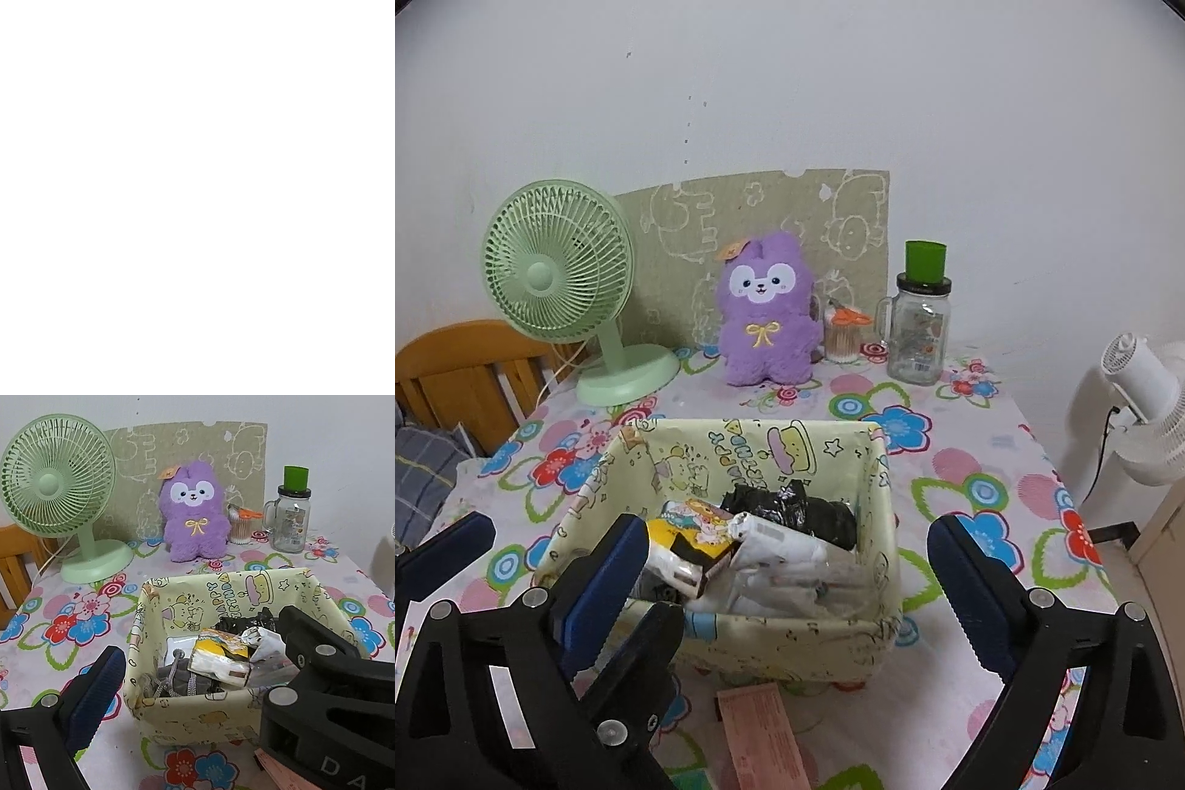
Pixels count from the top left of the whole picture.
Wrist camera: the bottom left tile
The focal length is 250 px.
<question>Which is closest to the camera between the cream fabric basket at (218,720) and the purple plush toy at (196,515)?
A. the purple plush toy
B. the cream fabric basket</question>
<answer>B. the cream fabric basket</answer>
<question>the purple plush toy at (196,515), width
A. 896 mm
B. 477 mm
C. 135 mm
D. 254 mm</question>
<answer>C. 135 mm</answer>
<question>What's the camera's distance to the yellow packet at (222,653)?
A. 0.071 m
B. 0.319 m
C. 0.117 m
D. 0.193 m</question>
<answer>D. 0.193 m</answer>
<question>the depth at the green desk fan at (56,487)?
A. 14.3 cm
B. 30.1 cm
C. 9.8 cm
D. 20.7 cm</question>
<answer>B. 30.1 cm</answer>
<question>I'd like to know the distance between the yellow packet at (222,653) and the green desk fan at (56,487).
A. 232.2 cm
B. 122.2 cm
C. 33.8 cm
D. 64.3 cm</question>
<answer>C. 33.8 cm</answer>
